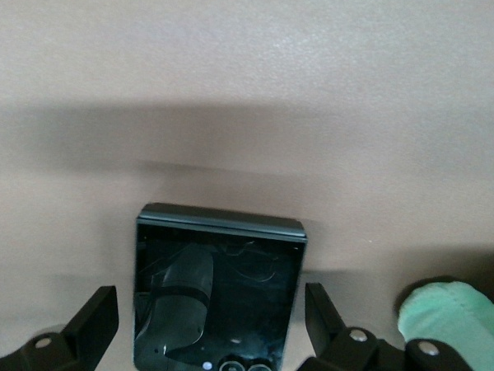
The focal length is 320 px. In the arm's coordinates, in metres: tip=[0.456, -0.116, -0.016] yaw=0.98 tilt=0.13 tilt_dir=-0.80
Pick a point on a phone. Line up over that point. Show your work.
Phone: pixel (218, 293)
Going straight down, the gripper lands at: (211, 290)
Error right in the picture ≈ 0.005 m
Error up in the picture ≈ 0.016 m
Picture right, in the arm's axes = (cos(yaw), sin(yaw)) = (cos(0.98), sin(0.98)) = (0.557, 0.830)
Picture up, in the arm's axes = (-sin(yaw), cos(yaw)) = (-0.830, 0.557)
Move = error right · picture right + error up · picture up = 0.005 · (0.557, 0.830) + 0.016 · (-0.830, 0.557) = (-0.010, 0.013) m
Goal = tip + move = (0.456, -0.116) + (-0.010, 0.013) = (0.446, -0.103) m
Length of the move = √((-0.010)² + 0.013²) = 0.016 m
Lined up to begin with (within 0.02 m)? 0.016 < 0.02, so yes
